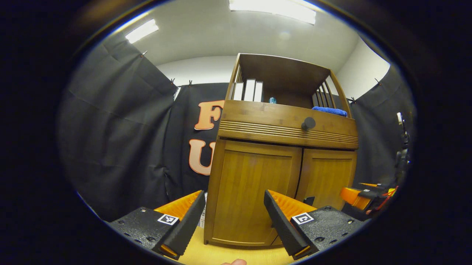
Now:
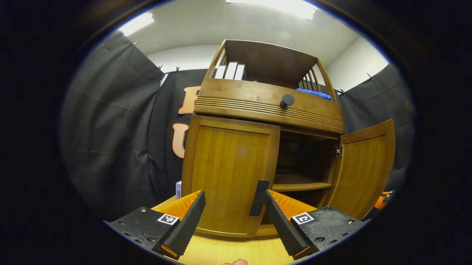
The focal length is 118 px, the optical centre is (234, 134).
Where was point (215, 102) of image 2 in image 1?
[240, 126]
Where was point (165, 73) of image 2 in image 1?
[178, 87]
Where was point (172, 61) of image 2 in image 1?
[183, 73]
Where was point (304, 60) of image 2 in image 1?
[317, 73]
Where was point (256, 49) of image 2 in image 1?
[271, 64]
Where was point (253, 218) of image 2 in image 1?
[273, 229]
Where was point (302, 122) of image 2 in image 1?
[321, 143]
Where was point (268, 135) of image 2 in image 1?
[290, 158]
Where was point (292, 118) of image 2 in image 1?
[313, 140]
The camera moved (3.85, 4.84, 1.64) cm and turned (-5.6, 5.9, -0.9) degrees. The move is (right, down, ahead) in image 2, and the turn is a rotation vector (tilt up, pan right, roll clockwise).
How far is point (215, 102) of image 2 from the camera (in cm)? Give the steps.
Same point in image 1: (240, 126)
Lens distortion: too large to triangulate
Depth by eye ≈ 35.2 cm
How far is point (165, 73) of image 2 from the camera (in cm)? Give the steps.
Same point in image 1: (178, 87)
Lens distortion: too large to triangulate
Depth by eye ≈ 102.7 cm
